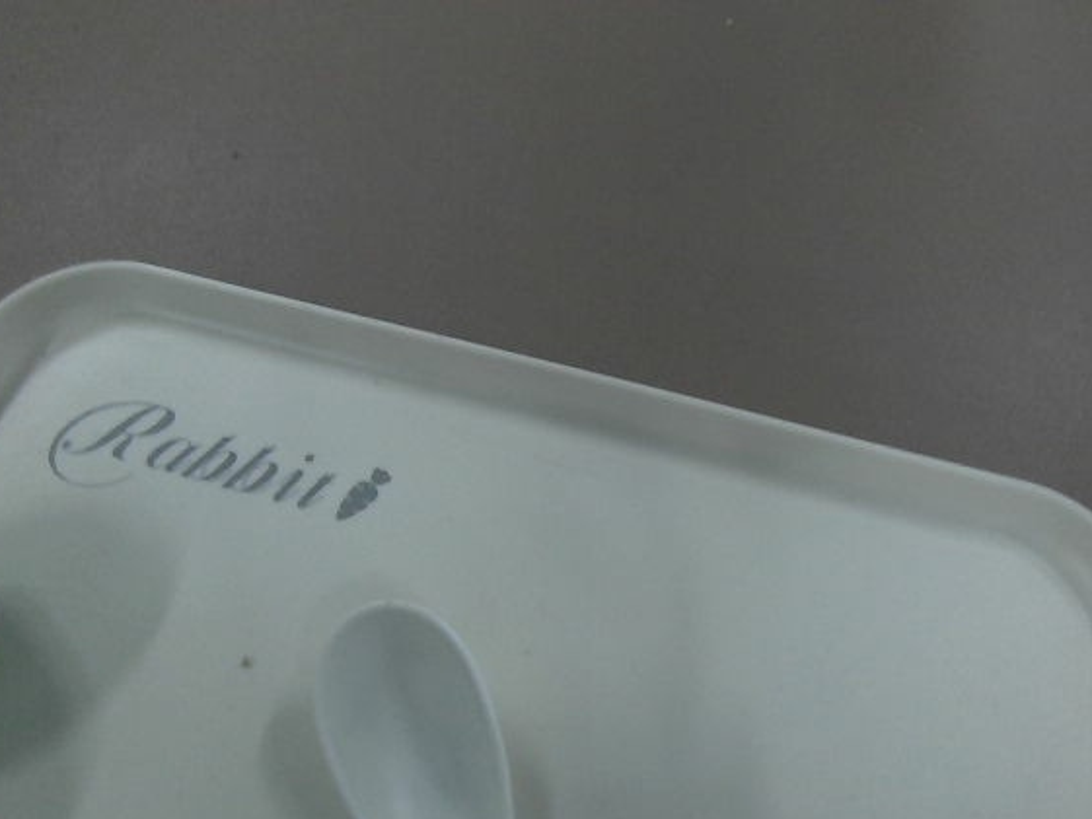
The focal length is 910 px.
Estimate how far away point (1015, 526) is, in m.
0.228
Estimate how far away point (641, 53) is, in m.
0.315
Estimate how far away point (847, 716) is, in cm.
20.9
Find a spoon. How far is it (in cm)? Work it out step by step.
Location: (403, 709)
Endpoints: (345, 800), (503, 752)
Size in the image = sqrt((503 - 345)**2 + (800 - 752)**2) = 165 px
True size ~ 3.5 cm
Distance from the camera = focal length * true size / size in the image = 910 * 3.5 / 165 = 19.3 cm
